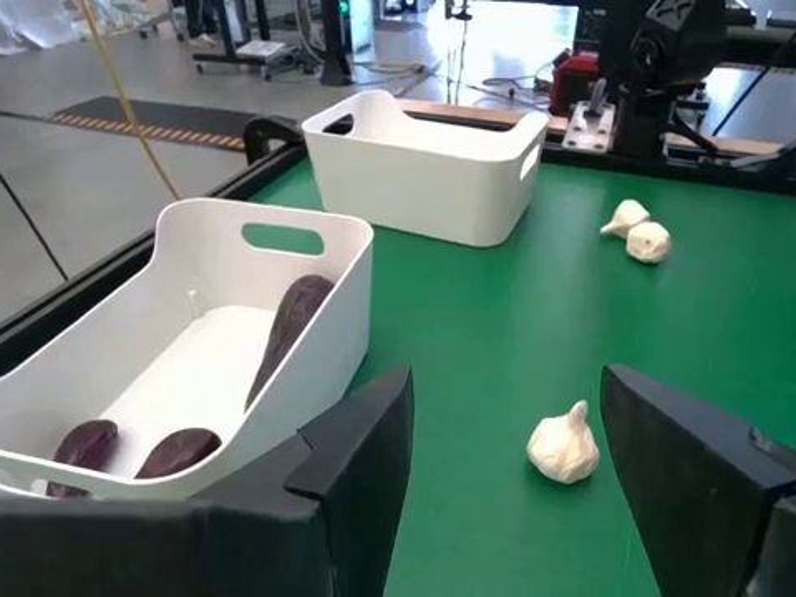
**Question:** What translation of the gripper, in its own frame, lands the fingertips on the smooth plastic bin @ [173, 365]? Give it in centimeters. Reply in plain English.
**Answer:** Go 19 centimeters left, 9 centimeters down and 20 centimeters forward.

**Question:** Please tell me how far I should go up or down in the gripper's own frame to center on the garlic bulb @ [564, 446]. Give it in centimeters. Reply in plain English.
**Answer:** Estimate: 10 centimeters down.

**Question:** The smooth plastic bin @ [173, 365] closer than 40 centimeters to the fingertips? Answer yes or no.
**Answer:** Yes

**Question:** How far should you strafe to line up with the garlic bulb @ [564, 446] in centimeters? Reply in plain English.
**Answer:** Maybe 4 centimeters right.

